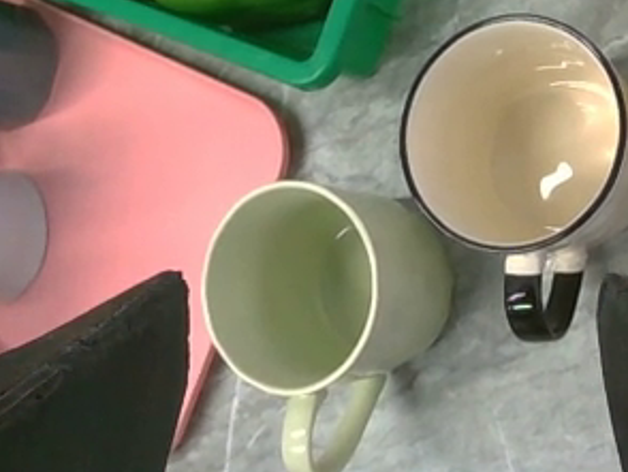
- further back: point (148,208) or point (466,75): Point (148,208)
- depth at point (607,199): 286 mm
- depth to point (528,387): 382 mm
